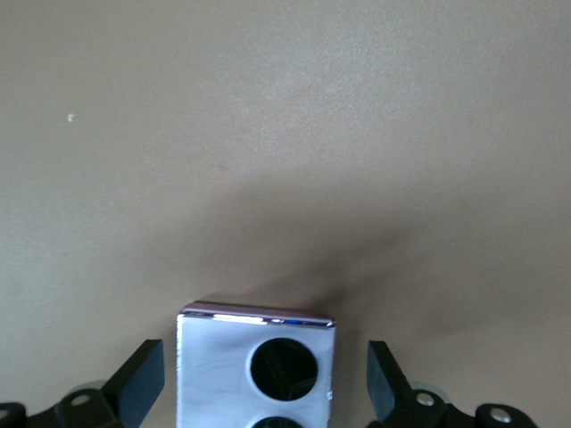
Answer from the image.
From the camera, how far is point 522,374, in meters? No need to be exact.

~0.17 m

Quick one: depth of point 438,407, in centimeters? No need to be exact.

~10 cm

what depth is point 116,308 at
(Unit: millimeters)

~179 mm

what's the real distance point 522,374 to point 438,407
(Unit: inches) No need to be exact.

~4 in

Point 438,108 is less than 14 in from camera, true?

yes

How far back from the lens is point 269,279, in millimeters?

~172 mm

